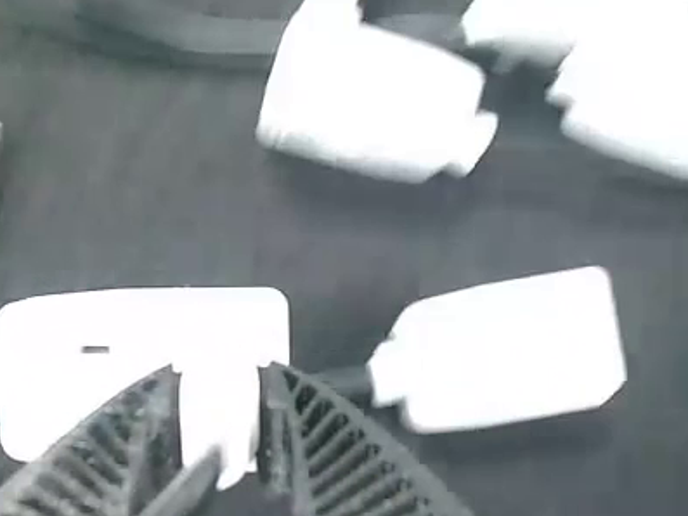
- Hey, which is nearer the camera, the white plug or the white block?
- the white plug
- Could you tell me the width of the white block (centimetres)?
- approximately 3.4 cm
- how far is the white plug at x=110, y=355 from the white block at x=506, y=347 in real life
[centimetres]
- approximately 9.9 cm
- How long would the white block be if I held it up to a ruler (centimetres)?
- approximately 6.0 cm
